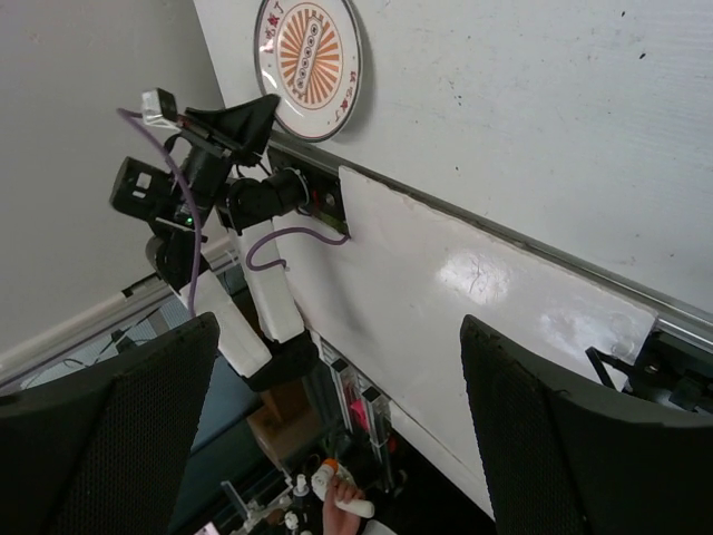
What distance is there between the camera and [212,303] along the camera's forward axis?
0.617m

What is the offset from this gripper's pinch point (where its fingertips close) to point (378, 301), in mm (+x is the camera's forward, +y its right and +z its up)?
(561, 41, -28)

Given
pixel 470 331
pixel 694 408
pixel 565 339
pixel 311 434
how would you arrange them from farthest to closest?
1. pixel 311 434
2. pixel 565 339
3. pixel 694 408
4. pixel 470 331

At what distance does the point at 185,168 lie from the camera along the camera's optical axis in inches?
21.82

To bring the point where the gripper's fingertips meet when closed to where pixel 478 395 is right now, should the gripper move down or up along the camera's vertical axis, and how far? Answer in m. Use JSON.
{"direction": "down", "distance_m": 0.018}

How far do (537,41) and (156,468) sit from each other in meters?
0.350

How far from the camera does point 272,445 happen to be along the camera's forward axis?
408.6cm

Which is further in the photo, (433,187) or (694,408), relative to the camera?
(433,187)

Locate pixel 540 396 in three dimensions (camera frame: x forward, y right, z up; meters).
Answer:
(0.084, 0.036, -0.024)

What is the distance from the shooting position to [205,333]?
13.6 cm

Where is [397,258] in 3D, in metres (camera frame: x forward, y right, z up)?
(0.597, 0.055, 0.022)

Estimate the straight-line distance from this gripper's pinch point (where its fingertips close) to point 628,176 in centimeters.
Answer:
27.1

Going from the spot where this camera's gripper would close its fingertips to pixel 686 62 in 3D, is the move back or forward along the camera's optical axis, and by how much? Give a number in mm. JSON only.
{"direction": "forward", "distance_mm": 104}

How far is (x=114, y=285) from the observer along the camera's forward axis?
899 mm

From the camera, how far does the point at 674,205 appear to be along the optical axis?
0.296 m

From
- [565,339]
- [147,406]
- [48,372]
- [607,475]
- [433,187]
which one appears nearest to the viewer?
[607,475]

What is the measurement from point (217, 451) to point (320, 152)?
4.220 meters

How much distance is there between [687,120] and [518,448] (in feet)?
0.901

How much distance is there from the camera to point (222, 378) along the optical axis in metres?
3.982

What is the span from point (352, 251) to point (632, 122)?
0.450 metres

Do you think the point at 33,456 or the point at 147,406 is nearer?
the point at 33,456

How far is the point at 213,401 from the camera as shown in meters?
4.006

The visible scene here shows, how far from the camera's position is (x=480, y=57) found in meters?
0.354

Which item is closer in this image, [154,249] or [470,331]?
[470,331]

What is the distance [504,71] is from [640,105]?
10.5 centimetres

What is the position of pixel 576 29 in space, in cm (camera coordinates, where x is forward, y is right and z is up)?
(28.9, 14.7, 16.4)

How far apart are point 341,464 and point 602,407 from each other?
1147 millimetres
